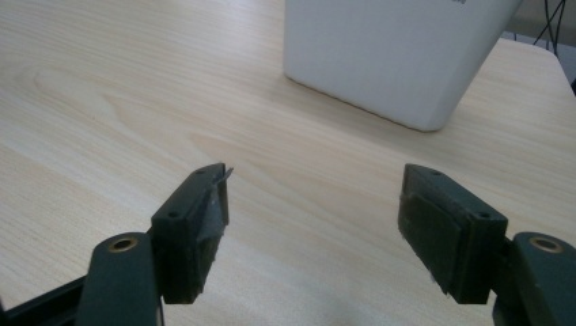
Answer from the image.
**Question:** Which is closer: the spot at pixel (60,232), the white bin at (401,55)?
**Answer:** spot at pixel (60,232)

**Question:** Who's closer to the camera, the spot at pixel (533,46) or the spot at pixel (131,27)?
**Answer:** spot at pixel (131,27)

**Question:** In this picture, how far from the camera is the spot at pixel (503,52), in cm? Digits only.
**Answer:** 34.7

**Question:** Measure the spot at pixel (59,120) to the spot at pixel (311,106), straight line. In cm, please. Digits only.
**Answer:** 18.4

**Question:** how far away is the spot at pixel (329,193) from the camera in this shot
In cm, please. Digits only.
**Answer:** 17.8

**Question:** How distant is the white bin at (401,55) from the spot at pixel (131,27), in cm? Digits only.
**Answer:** 28.0

